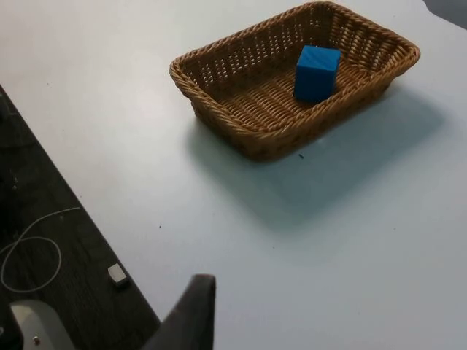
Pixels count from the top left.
Width-wise, the cube at (x=317, y=71) comes in at fifty-two millimetres.
The cube at (x=317, y=71) sits five hundred seventy millimetres from the camera.
The longest side of the cube at (x=317, y=71) is approximately seventy-three millimetres.
From the lens, the basket at (x=292, y=80) is about six hundred forty-two millimetres away.
